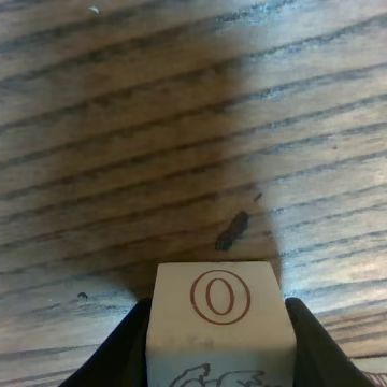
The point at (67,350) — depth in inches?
Estimated at 4.1 inches.
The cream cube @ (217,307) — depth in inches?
Estimated at 3.3 inches.
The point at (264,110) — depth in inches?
Estimated at 3.2 inches.
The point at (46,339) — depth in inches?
Estimated at 4.1 inches.
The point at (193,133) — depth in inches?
Estimated at 3.2 inches.
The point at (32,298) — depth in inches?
Estimated at 3.8 inches.
